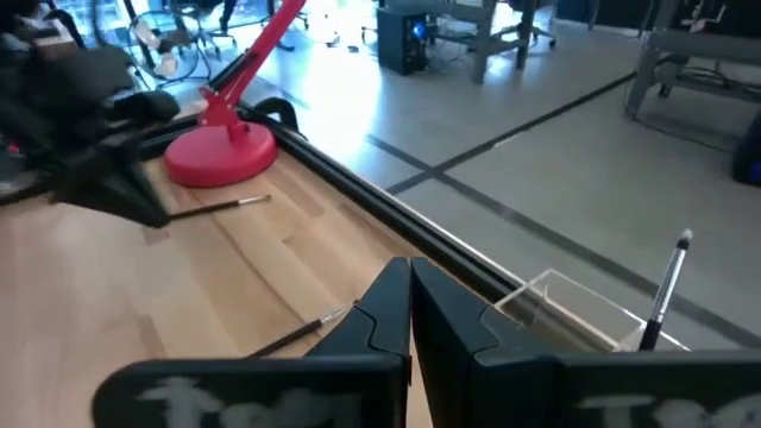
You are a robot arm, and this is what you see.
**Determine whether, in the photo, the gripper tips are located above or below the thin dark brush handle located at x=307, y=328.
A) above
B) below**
A) above

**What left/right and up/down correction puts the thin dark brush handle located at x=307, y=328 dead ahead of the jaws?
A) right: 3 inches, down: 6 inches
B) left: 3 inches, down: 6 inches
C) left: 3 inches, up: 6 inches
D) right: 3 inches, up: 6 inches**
B) left: 3 inches, down: 6 inches

